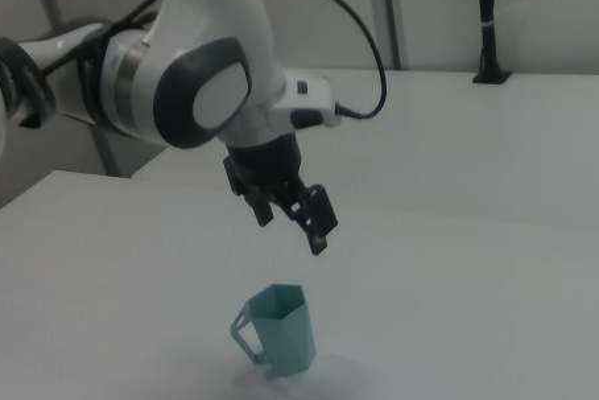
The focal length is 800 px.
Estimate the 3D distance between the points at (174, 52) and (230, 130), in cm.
13.1
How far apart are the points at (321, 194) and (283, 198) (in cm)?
4.9
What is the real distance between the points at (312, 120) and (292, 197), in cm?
10.2
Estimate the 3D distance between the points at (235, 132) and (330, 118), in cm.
9.6
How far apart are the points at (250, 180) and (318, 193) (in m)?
0.074
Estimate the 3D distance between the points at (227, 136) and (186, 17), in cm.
14.6
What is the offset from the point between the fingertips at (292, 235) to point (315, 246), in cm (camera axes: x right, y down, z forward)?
3.1, 1.3, -4.0
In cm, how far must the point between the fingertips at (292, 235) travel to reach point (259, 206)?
5.3
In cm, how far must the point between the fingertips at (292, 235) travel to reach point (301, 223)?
6.9
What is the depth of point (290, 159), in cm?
84.7
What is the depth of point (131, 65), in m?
0.678
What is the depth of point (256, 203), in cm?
95.4
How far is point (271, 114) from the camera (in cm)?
78.5
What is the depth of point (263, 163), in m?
0.830
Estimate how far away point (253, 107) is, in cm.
77.4
